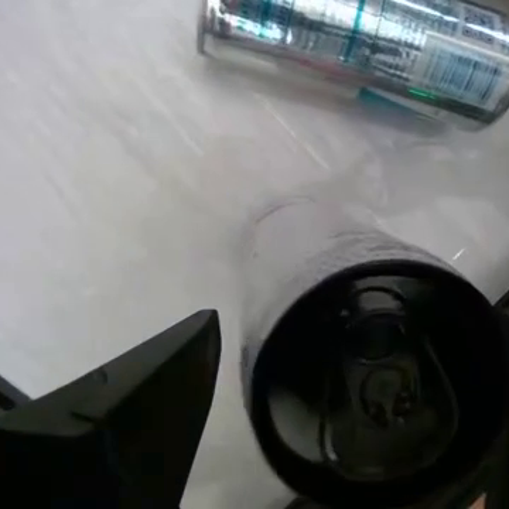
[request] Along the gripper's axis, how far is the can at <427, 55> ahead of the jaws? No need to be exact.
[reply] Estimated 4 in.
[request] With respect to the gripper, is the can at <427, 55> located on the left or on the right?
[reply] Right, judging by the image.
